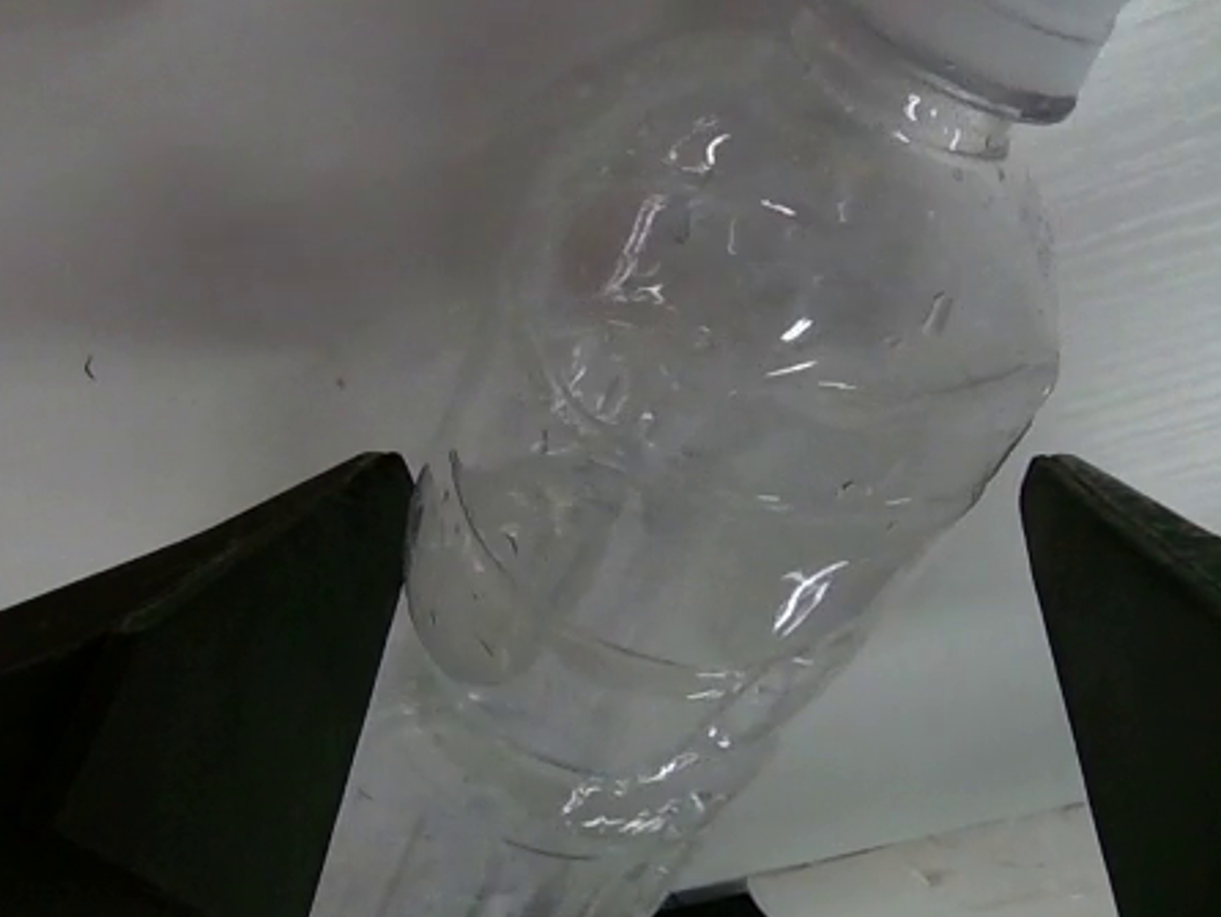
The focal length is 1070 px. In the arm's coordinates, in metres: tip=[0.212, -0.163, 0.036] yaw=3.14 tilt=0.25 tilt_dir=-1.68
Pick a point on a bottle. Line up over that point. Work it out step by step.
Bottle: pixel (776, 354)
Going straight down, the gripper lands at: (713, 474)
Error right in the image ≈ 0.009 m
Error up in the image ≈ 0.020 m
Image right, in the arm's axes = (cos(yaw), sin(yaw)) = (cos(3.14), sin(3.14)) = (-1.000, 0.002)
Image up, in the arm's axes = (-sin(yaw), cos(yaw)) = (-0.002, -1.000)
Move = error right × image right + error up × image up = 0.009 × (-1.000, 0.002) + 0.020 × (-0.002, -1.000) = (-0.009, -0.020) m
New position = tip + move = (0.212, -0.163) + (-0.009, -0.020) = (0.203, -0.183) m
Distance to move = √((-0.009)² + (-0.020)²) = 0.022 m
Already lined up (within 0.02 m)? 0.022 ≥ 0.02, so no
